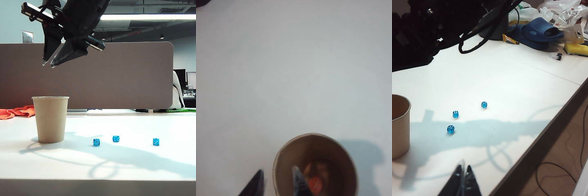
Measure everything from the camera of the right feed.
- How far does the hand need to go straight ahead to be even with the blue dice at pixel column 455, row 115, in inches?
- 11.1in.
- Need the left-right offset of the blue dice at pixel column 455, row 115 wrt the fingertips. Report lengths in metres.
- Left: 0.052m.
